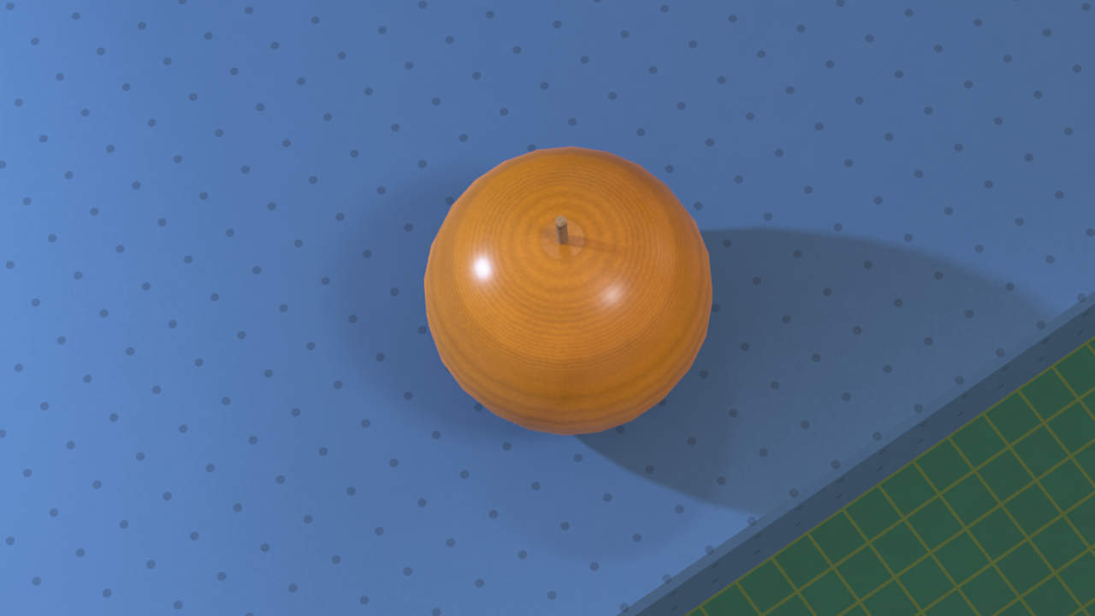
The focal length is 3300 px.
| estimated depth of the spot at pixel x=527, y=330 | 28.1 inches. |
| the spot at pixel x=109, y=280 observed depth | 30.8 inches. |
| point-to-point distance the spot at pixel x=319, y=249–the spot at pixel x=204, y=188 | 1.3 inches. |
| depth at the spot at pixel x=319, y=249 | 30.8 inches. |
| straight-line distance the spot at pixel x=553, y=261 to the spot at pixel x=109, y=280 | 4.9 inches. |
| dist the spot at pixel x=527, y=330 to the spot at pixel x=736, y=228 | 3.3 inches. |
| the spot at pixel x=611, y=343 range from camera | 28.1 inches. |
